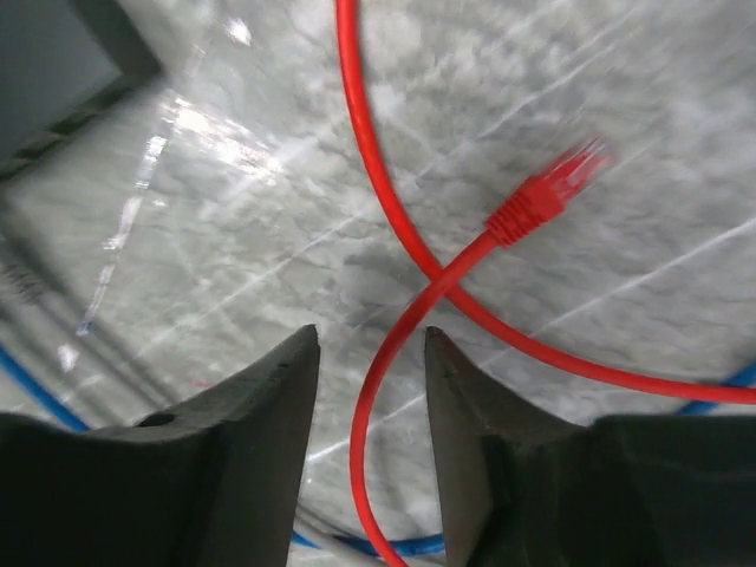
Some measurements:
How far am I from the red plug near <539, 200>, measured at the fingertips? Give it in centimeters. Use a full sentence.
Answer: The straight-line distance between the gripper tips and the red plug near <539, 200> is 6.7 cm.
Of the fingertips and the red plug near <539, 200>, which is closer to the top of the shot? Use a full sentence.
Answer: The red plug near <539, 200> is closer to the top edge than the fingertips.
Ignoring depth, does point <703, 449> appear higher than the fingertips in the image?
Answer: No.
